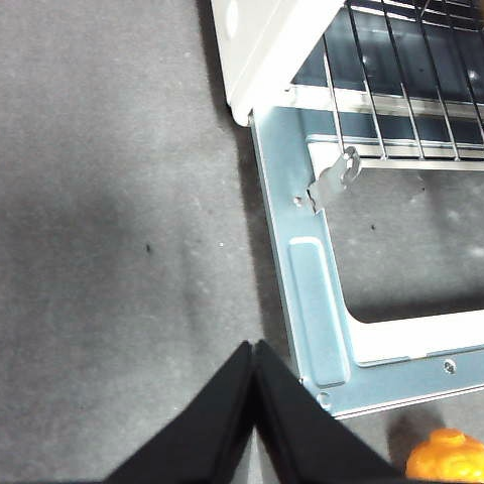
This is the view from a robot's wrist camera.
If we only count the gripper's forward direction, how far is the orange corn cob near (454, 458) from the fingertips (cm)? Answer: 6.9
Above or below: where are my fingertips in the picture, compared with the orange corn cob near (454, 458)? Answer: above
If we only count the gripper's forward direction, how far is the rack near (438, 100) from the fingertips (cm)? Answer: 22.2
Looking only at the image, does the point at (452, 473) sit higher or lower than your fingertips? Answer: lower
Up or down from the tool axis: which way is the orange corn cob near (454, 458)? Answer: down
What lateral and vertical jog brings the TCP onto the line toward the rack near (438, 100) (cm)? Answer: right: 12.3; up: 5.2
